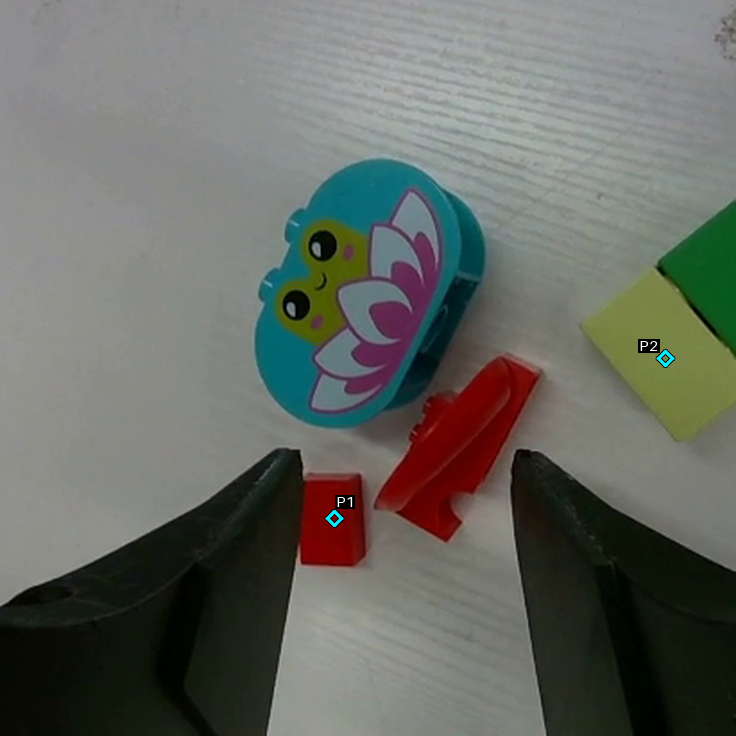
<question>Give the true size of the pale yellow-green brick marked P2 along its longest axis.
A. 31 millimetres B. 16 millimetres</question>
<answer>A.</answer>
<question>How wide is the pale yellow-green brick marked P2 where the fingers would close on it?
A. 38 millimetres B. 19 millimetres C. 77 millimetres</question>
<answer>B.</answer>
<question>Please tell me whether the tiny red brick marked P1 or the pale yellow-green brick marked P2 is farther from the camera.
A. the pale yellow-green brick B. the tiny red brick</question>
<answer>B.</answer>
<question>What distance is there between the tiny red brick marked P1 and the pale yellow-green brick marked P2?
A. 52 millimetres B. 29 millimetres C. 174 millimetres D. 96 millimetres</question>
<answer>D.</answer>
